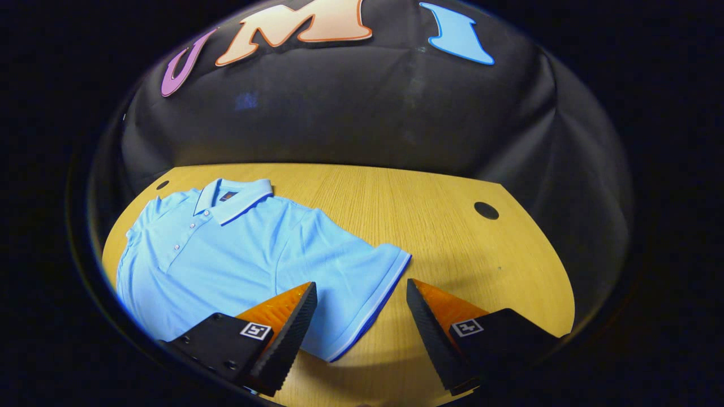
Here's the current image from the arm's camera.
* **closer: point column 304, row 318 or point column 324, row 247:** point column 304, row 318
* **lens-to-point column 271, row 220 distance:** 23.2 cm
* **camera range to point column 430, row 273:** 17.7 cm
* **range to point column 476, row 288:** 15.5 cm
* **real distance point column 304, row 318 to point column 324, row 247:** 11.4 cm
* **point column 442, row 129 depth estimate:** 32.7 cm
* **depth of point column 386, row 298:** 15.1 cm
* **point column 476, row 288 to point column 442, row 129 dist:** 34.3 cm
